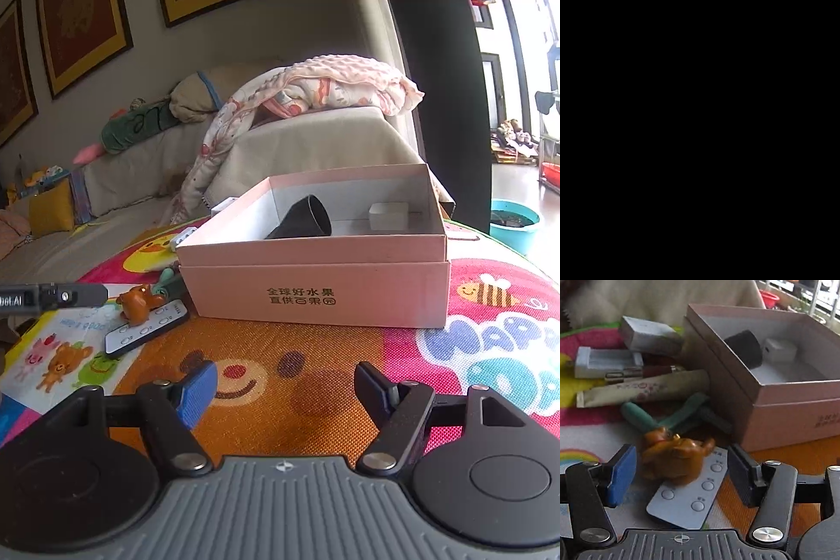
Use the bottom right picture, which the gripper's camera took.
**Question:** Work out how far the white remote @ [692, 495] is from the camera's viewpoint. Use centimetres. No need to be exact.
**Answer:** I'd say 19 cm.

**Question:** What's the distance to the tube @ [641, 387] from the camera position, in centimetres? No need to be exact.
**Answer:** Close to 27 cm.

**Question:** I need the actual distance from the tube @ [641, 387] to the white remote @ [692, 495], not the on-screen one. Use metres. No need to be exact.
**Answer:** I get 0.12 m.

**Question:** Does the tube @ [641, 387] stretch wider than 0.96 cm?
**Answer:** yes

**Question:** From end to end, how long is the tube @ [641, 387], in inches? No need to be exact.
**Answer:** Probably 5 in.

